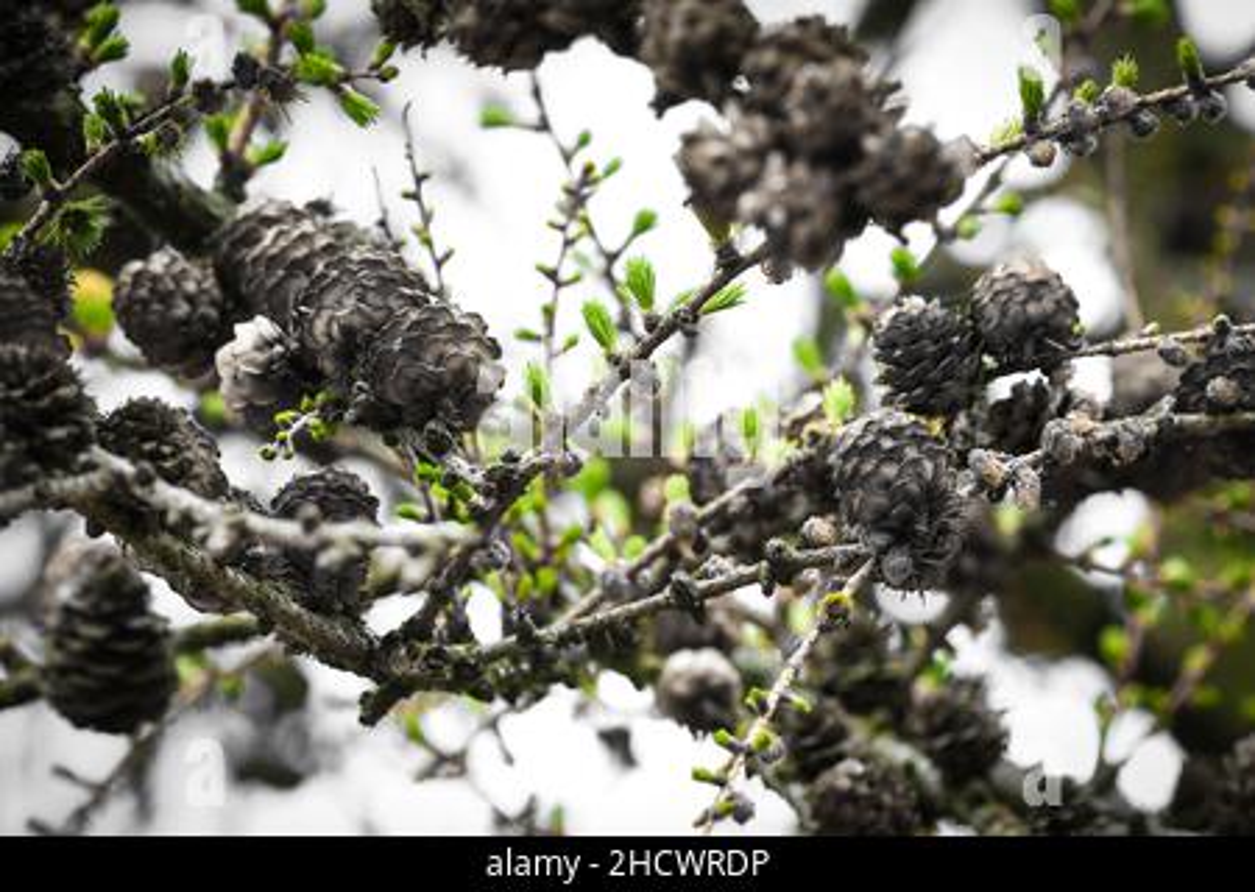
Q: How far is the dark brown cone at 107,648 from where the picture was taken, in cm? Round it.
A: 33 cm.
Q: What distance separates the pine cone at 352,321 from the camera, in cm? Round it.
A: 31 cm.
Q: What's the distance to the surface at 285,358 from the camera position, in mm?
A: 329 mm.
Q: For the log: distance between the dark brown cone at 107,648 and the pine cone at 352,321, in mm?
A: 70 mm.
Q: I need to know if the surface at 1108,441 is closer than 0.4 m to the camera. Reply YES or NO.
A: YES.
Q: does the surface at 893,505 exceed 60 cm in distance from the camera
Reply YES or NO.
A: NO.
